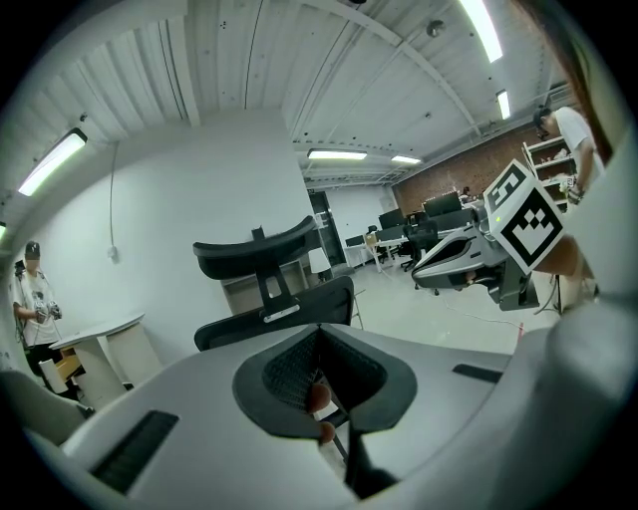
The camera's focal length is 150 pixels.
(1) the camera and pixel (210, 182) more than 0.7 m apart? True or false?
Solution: true
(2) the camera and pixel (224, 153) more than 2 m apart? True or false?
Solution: false
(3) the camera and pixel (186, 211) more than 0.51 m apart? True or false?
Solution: true
